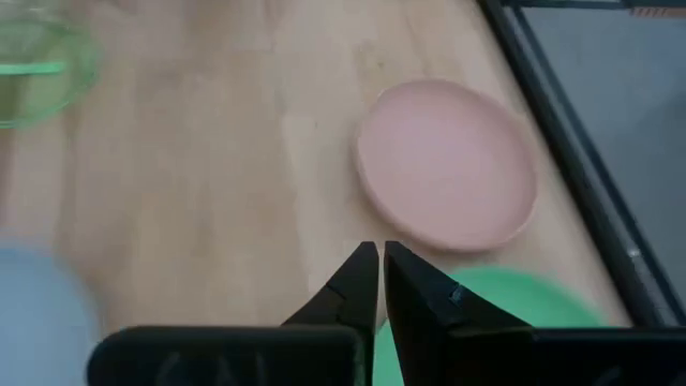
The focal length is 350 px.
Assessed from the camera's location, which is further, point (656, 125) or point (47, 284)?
point (656, 125)

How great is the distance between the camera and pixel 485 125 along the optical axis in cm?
39.6

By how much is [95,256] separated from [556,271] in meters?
0.412

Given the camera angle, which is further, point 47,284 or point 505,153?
point 505,153

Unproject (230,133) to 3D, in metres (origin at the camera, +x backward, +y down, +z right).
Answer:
(-0.334, -0.058, -0.110)

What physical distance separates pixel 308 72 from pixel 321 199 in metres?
0.153

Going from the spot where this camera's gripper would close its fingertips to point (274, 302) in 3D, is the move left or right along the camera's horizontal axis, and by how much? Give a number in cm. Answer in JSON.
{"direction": "left", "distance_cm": 6.7}

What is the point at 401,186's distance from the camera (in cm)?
34.4

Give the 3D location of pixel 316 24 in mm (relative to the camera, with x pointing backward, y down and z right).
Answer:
(-414, -204, -33)

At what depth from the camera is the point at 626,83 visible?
1740 millimetres

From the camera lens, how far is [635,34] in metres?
1.919

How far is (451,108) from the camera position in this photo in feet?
1.301

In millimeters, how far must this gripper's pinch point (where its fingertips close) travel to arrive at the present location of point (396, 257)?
20

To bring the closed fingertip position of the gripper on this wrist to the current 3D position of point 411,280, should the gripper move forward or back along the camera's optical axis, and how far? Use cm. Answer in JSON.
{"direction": "back", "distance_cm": 3.3}

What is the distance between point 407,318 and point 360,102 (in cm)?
32.6

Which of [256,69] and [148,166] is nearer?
[148,166]

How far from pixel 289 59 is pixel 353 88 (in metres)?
0.078

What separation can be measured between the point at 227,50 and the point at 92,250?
9.34 inches

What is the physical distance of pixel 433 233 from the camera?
0.329 meters

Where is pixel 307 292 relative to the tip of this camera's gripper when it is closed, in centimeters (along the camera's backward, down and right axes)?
(-17.8, 6.4, -4.2)

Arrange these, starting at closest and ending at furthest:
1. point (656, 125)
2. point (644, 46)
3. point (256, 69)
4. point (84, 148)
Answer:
point (84, 148)
point (256, 69)
point (656, 125)
point (644, 46)

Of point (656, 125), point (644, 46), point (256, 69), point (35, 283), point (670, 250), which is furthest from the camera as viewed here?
point (644, 46)

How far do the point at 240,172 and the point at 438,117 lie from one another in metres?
0.225

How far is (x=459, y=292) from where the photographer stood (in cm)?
7.0

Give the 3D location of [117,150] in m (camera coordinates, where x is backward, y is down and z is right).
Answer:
(-0.307, -0.038, -0.205)

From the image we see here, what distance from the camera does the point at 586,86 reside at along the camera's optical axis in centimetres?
167.6

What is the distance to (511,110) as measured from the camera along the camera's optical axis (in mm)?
414
